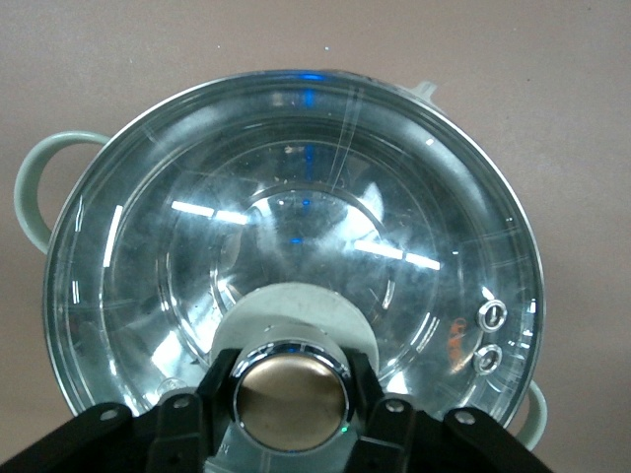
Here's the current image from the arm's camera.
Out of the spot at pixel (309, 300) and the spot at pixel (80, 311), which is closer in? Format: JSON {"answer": "spot at pixel (309, 300)"}
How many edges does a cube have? Twelve edges
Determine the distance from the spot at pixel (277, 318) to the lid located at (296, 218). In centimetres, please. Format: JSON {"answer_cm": 5.8}
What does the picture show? A top-down view of a round, clear glass lid on a pot with pale green handles, with black gripper fingers around the knob.
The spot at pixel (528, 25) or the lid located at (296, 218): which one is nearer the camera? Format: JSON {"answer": "lid located at (296, 218)"}
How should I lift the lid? Grip the central knob firmly and raise it straight up, since the glass could break.
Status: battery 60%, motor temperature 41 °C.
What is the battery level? The battery is at 60%.
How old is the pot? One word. Unknown
